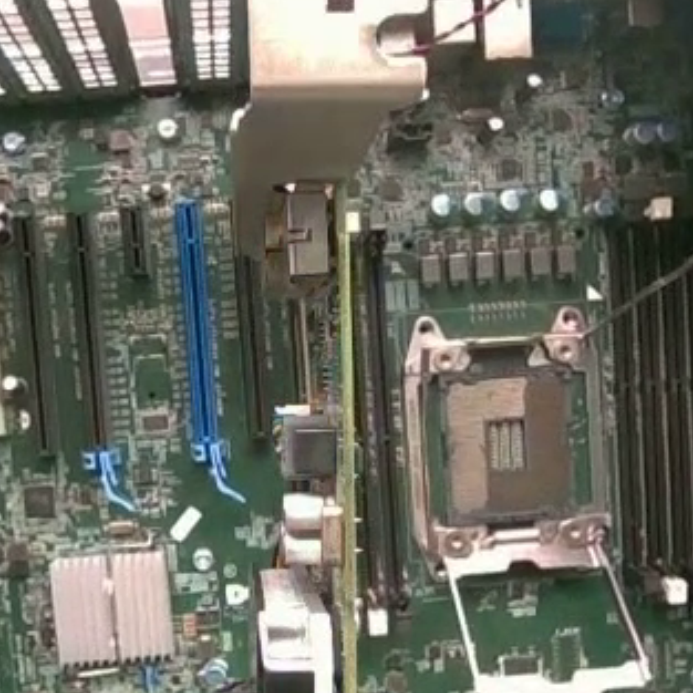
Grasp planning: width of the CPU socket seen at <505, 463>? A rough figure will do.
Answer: 0.08 metres.
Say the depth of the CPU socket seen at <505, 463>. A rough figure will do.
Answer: 0.34 metres.
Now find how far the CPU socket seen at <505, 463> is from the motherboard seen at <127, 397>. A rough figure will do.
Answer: 0.15 metres.
